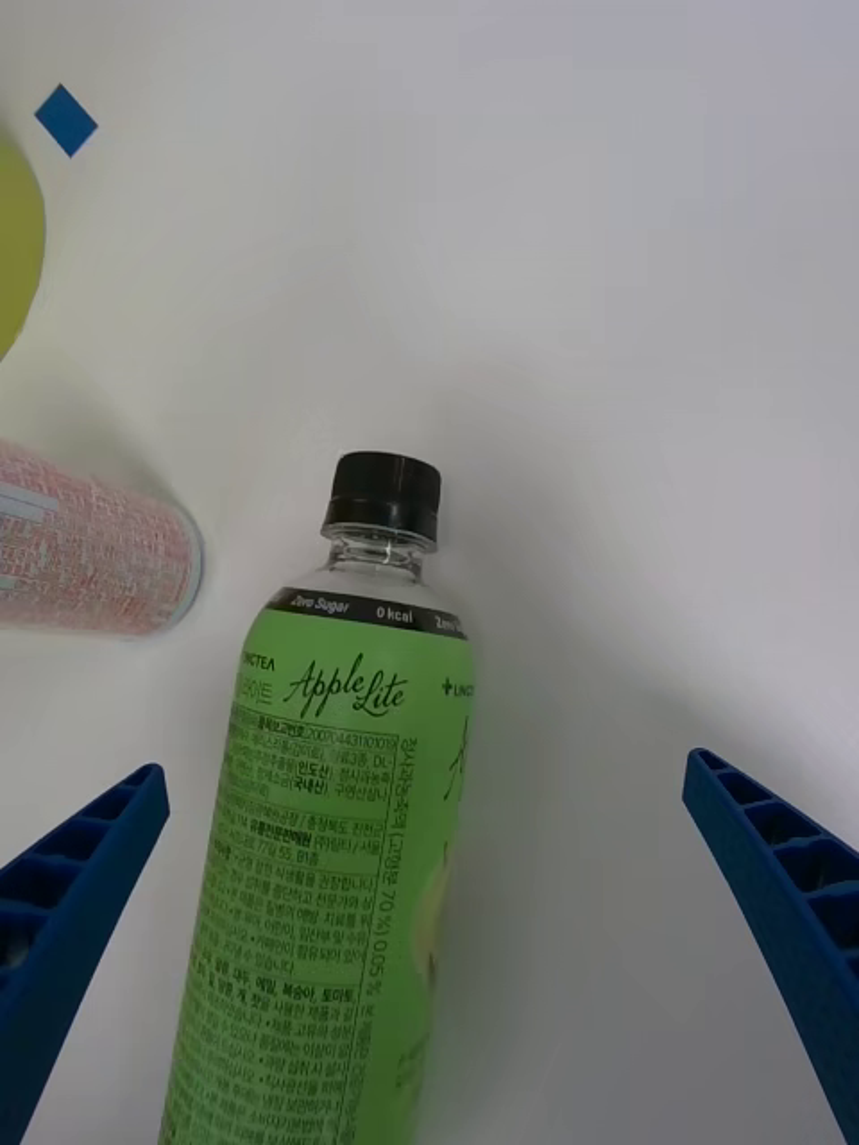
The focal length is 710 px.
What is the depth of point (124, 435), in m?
0.273
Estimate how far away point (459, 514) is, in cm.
22.5
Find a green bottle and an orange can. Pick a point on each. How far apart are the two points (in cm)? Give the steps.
Green bottle: pixel (342, 879), depth ≈ 15.6 cm
Orange can: pixel (88, 541), depth ≈ 19.7 cm
Gap in the image plane ≈ 10.9 cm
Depth gap = 19.7 - 15.6 = 4.1 cm
Distance = √(gap in the image plane² + depth gap²) = √(10.9² + 4.1²) = 11.6 cm
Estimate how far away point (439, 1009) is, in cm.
20.3
